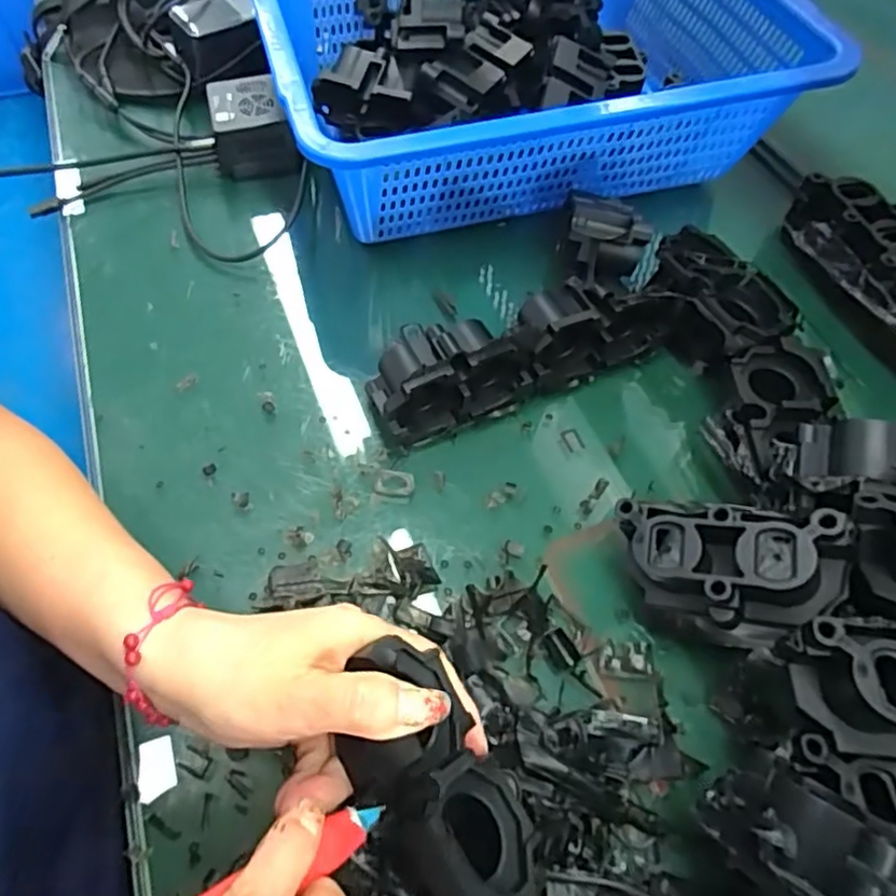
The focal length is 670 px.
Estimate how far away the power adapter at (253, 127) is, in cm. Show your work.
Opposite edges: (245, 77), (262, 178)
Real span ≈ 9.0 cm
Apparent span = √((262 - 245)² + (178 - 77)²) = 102 px
Distance = focal length × real span / apparent span = 670 × 9.0 / 102 = 59.1 cm
